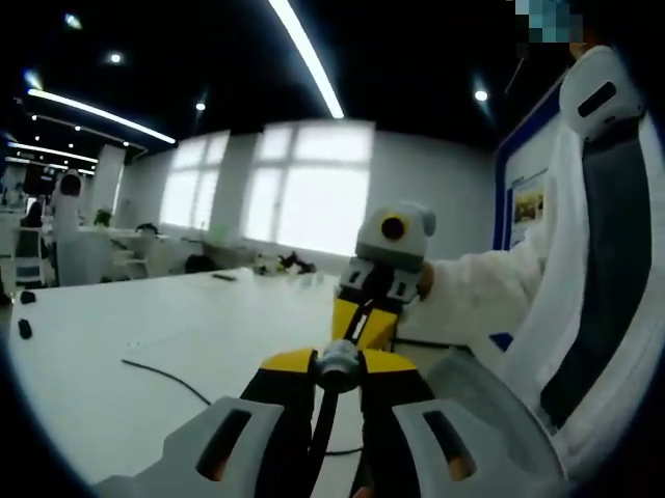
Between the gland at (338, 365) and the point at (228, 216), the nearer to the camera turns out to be the gland at (338, 365).
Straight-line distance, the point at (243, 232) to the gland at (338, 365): 3.1 meters.
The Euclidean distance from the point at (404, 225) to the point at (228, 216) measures 3.2 meters.
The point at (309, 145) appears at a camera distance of 2.7 meters.
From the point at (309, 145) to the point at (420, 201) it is 1.6 meters.
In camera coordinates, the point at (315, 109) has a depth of 2.7 meters.
